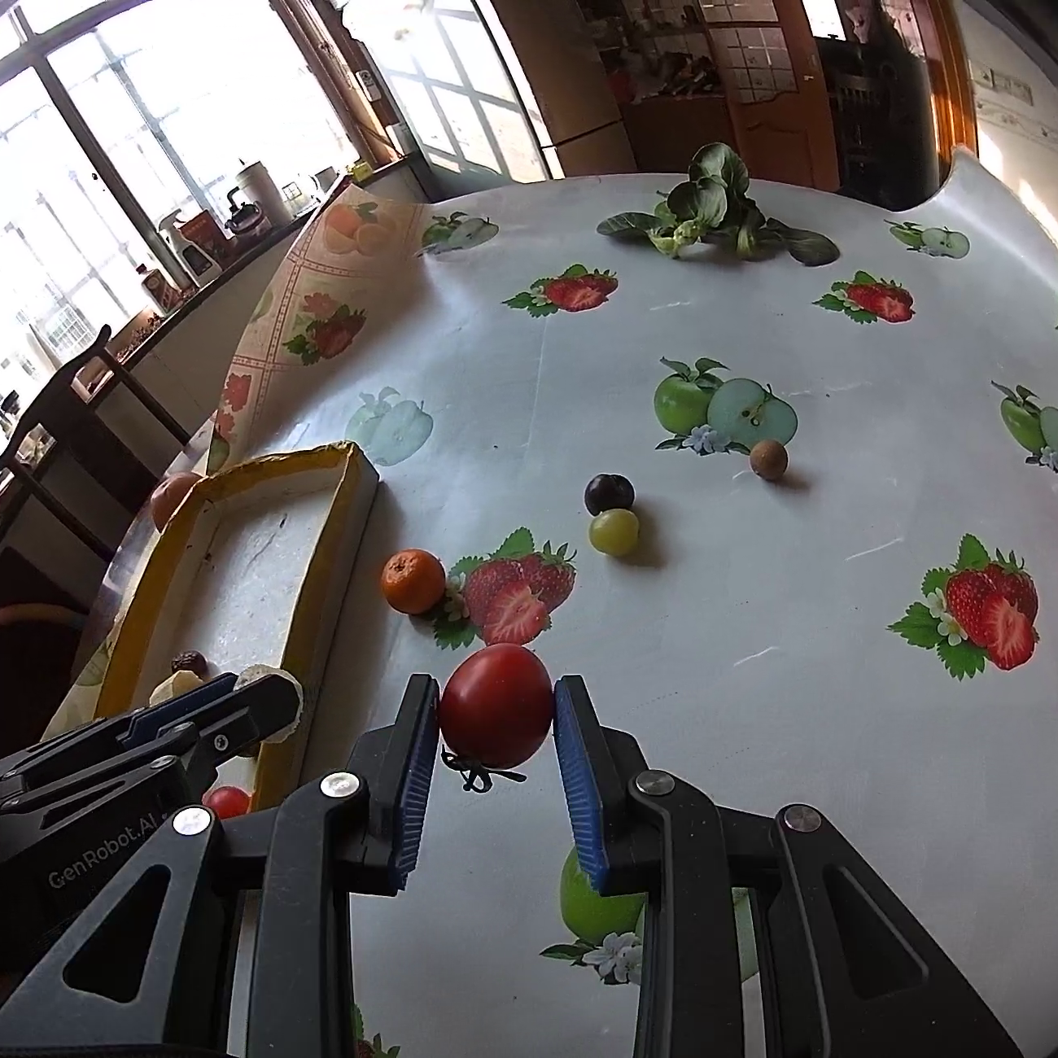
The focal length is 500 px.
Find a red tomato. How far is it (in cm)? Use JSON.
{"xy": [496, 704], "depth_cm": 11.5}
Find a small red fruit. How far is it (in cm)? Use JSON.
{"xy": [227, 802], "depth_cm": 21.6}
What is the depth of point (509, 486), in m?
0.310
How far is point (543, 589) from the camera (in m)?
0.259
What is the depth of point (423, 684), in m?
0.114
